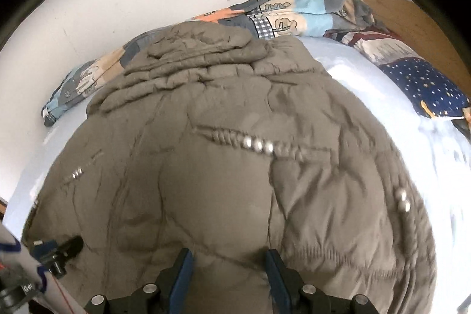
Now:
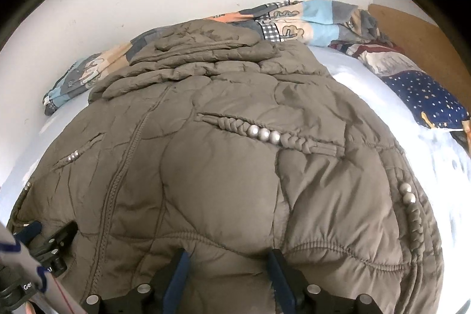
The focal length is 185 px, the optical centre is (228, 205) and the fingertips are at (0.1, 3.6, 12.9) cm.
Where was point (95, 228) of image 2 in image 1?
[102, 242]
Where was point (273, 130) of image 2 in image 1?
[266, 139]
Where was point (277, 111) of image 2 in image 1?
[271, 119]
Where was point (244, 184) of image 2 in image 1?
[239, 196]
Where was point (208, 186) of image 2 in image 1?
[205, 200]
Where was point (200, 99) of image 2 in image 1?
[194, 110]
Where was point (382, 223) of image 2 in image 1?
[377, 231]
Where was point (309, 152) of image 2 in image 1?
[303, 161]
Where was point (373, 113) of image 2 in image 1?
[368, 114]
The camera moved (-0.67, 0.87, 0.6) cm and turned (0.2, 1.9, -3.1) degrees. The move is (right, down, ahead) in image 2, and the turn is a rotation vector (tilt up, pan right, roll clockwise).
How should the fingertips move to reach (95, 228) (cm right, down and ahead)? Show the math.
In image 1: (102, 242)
Lens distortion: too large to triangulate
Depth: about 12.1 cm
Right of the camera: about -10.9 cm
Down from the camera: about 1.9 cm
From the fingertips = (right, down, depth) - fingertips = (-10.9, 1.9, 12.1) - (0.1, 3.6, 12.9) = (-11.0, -1.7, -0.8) cm
Between the fingers? no
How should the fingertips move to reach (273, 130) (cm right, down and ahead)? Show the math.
In image 1: (266, 139)
Lens distortion: too large to triangulate
Depth: about 14.0 cm
Right of the camera: about 3.7 cm
Down from the camera: about -6.2 cm
From the fingertips = (right, down, depth) - fingertips = (3.7, -6.2, 14.0) - (0.1, 3.6, 12.9) = (3.6, -9.8, 1.1) cm
Between the fingers? no
